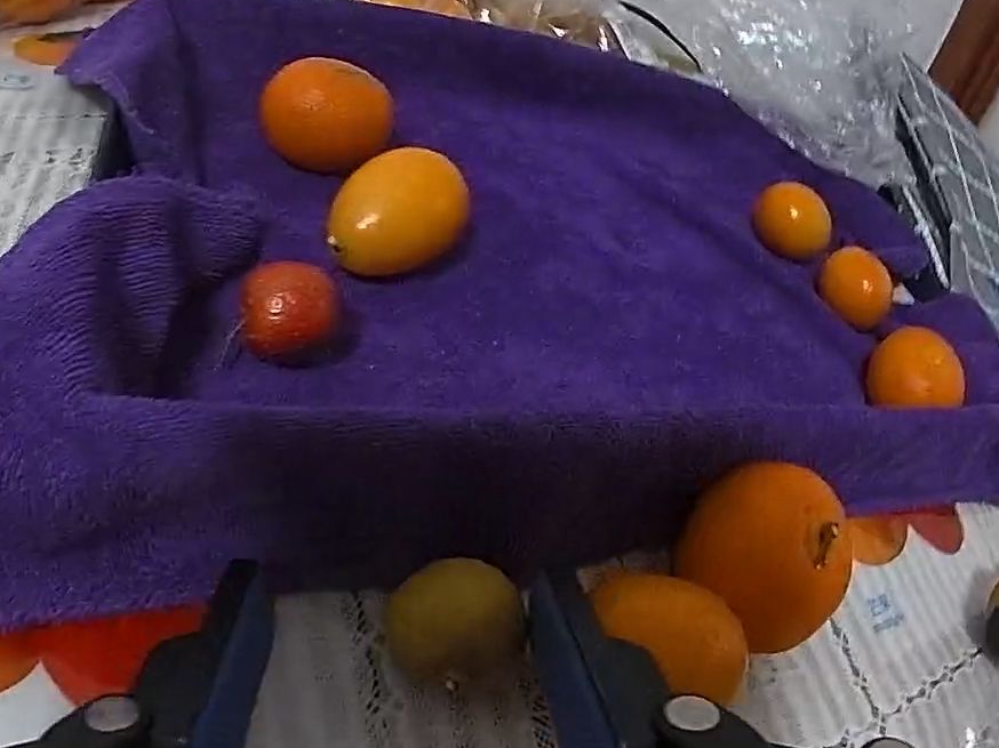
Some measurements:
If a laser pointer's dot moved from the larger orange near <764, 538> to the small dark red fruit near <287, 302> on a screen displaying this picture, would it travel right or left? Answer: Left.
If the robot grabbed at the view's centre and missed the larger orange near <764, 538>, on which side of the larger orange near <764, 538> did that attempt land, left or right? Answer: Left.
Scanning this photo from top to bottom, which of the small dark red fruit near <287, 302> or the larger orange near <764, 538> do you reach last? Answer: The larger orange.
